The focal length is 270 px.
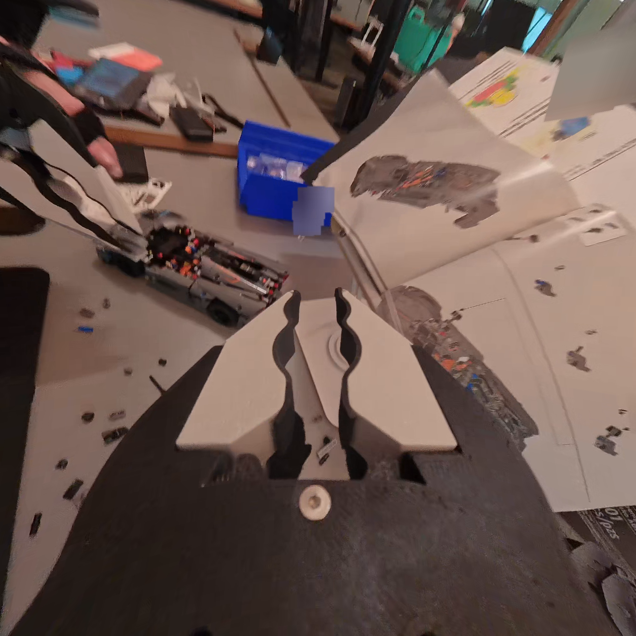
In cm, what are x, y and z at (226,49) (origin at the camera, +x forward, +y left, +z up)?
(102.7, 35.4, 103.2)

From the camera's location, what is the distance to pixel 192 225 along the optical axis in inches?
20.17

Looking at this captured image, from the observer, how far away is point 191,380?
0.079 m

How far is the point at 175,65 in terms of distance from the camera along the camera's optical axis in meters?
0.812

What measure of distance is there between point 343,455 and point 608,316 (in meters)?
0.310

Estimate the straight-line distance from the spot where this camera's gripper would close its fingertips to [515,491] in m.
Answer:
0.117

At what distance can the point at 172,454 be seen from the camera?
2.39 inches

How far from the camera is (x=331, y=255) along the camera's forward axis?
0.586 meters

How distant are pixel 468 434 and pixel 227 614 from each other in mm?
59

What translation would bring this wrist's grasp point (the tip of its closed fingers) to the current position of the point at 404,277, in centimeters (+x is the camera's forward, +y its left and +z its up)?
(12.7, -9.0, 2.8)

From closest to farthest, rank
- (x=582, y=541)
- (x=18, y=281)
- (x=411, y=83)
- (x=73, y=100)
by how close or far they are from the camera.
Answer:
(x=73, y=100)
(x=582, y=541)
(x=18, y=281)
(x=411, y=83)

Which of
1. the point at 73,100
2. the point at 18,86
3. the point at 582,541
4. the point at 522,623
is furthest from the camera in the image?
the point at 582,541

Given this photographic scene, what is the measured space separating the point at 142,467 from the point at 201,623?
0.106 ft

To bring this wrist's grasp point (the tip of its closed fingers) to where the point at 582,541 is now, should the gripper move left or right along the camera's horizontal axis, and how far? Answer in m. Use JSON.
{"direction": "right", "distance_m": 0.279}

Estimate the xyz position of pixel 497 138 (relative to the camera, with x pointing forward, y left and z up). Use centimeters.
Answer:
(29.1, -19.5, 19.5)

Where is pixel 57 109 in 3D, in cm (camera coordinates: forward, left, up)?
(20.5, 20.0, 16.1)

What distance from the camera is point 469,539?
0.045 meters

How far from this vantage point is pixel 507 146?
0.912 ft

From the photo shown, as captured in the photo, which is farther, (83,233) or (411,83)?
(411,83)

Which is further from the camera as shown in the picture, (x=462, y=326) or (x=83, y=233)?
(x=83, y=233)

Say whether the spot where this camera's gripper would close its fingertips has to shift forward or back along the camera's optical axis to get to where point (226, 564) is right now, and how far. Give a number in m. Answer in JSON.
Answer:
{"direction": "back", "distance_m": 0.110}

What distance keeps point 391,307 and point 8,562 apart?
403 mm

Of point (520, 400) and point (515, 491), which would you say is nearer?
point (515, 491)

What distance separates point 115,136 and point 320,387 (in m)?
0.672

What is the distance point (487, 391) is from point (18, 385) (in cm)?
46.8

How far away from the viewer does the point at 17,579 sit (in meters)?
0.228

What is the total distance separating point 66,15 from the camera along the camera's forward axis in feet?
2.529
